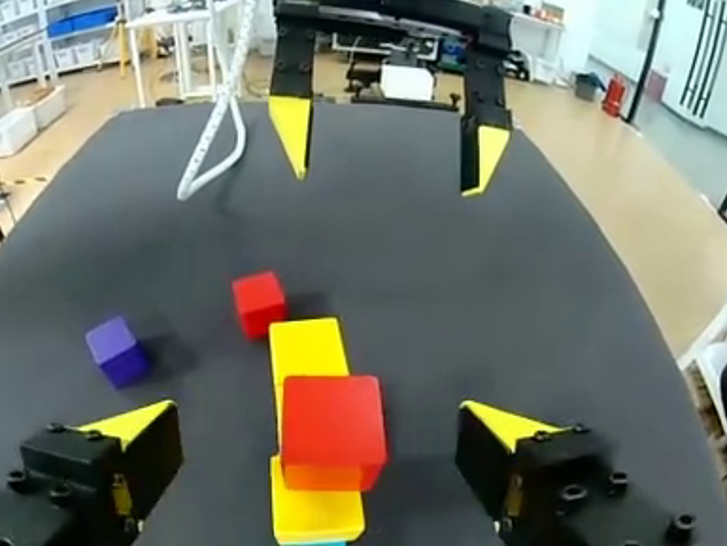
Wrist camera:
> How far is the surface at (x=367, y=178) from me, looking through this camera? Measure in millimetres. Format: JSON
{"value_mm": 428}
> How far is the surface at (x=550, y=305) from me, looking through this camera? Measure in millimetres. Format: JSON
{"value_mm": 318}
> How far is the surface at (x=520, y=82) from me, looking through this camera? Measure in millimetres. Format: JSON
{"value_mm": 3554}
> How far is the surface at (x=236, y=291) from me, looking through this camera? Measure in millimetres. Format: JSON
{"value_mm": 259}
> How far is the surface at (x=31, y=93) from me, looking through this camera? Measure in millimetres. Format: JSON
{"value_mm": 2161}
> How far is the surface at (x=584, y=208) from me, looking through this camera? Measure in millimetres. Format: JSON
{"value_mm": 441}
